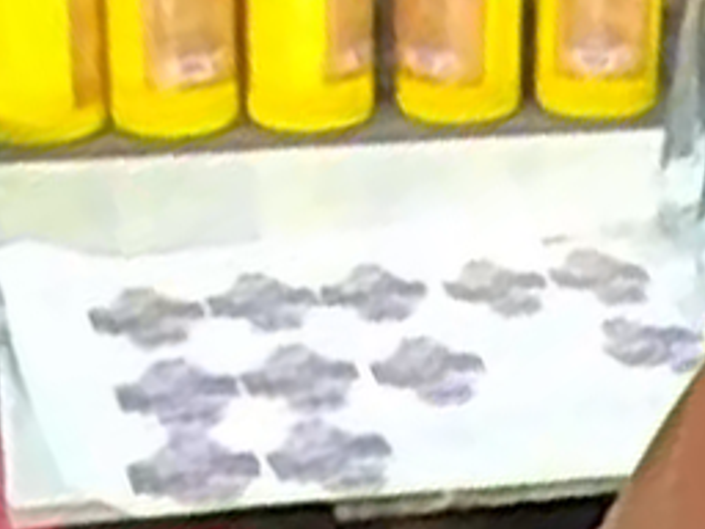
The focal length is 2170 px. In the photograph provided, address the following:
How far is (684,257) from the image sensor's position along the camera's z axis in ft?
3.990

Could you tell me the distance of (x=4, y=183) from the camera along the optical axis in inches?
52.25

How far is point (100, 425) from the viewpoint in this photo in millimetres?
1106

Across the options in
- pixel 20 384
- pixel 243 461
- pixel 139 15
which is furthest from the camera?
pixel 139 15

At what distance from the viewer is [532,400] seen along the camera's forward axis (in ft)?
3.551

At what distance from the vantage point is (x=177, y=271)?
119.6 cm

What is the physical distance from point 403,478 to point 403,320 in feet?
0.551

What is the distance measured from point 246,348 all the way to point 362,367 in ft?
0.196

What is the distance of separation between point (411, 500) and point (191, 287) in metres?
0.240

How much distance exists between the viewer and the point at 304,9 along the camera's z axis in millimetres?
1571

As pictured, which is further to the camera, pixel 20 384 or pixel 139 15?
pixel 139 15

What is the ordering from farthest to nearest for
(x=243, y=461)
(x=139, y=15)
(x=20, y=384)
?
(x=139, y=15) → (x=20, y=384) → (x=243, y=461)

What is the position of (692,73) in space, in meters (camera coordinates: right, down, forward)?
(0.207, -0.118, 1.315)

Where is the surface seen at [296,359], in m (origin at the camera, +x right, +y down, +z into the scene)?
(-0.028, 0.048, 1.102)

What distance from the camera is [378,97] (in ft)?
5.185

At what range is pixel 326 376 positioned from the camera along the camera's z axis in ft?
3.563

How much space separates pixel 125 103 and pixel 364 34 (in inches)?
7.35

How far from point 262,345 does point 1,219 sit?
0.251 m

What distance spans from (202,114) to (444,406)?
55.3 cm

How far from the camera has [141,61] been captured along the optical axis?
1.546 meters

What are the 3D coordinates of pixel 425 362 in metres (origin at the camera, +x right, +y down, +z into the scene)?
(0.037, 0.050, 1.107)

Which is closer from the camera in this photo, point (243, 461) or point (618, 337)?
point (243, 461)
